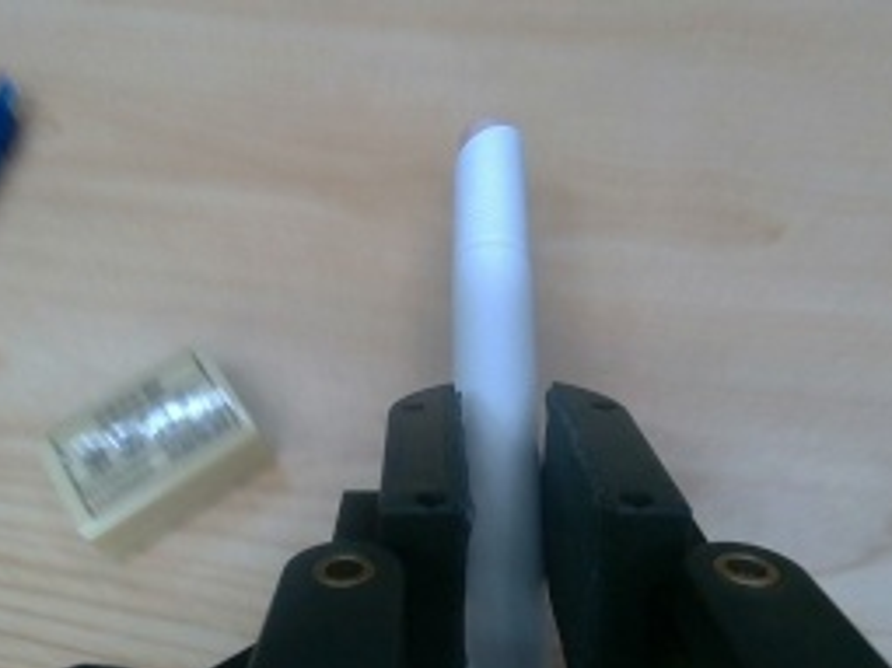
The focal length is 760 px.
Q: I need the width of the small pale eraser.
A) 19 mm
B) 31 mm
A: B
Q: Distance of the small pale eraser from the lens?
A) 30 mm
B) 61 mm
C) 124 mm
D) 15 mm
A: C
